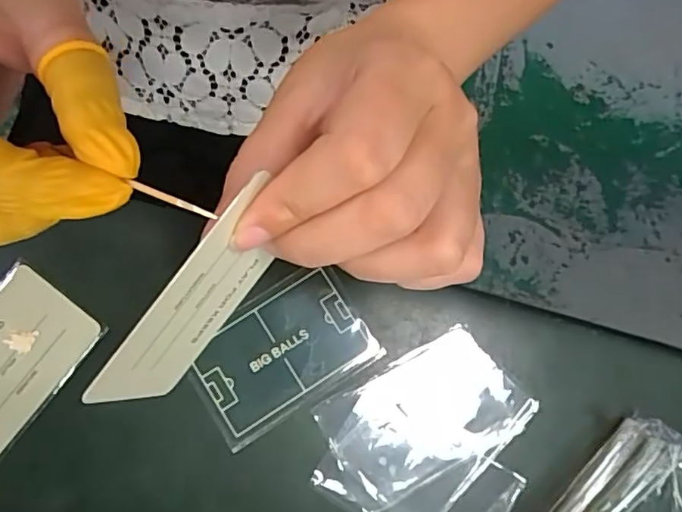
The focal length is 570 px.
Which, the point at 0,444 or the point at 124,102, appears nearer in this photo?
the point at 0,444

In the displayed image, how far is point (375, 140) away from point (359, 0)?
0.867ft

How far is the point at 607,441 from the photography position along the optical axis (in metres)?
0.283

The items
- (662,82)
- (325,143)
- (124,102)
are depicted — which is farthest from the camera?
(662,82)

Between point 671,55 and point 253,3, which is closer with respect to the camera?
point 253,3

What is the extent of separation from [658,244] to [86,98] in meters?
1.163

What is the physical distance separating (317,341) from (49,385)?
132 millimetres

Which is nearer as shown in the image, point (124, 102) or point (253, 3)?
point (253, 3)

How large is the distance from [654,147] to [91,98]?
3.961ft

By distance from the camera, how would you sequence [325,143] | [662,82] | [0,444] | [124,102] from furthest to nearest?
[662,82] → [124,102] → [0,444] → [325,143]

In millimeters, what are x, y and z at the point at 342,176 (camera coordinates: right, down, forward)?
(0, -21, 150)

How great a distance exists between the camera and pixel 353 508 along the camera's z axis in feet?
0.901

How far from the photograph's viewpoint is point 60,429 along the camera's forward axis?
265mm

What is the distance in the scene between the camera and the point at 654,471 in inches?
10.35

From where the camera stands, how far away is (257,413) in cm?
27.6

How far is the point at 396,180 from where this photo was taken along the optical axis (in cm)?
15.5

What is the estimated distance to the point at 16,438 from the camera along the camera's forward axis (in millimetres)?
262

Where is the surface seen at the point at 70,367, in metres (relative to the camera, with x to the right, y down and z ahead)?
(-0.132, 0.054, 0.270)

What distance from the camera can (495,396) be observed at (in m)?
0.284

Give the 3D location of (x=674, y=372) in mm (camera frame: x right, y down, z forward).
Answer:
(163, 57, 296)

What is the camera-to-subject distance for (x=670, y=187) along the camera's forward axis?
112.6 centimetres

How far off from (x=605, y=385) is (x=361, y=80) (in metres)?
0.214

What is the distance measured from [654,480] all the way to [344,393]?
0.140 meters
